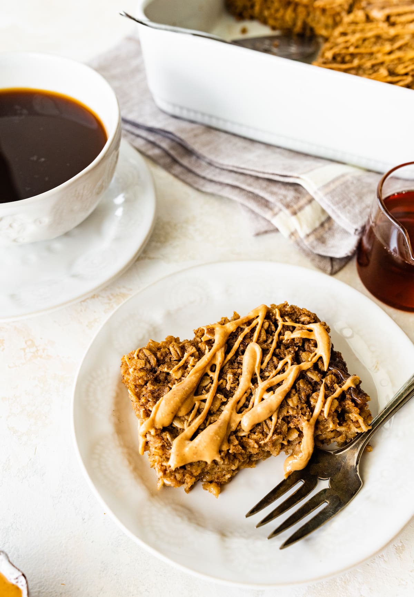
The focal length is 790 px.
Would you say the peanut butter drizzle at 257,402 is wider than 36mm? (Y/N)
Y
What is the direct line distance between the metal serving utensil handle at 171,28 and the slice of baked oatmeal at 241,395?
229mm
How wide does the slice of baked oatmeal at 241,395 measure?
67mm
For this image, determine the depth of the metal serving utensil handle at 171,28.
455mm
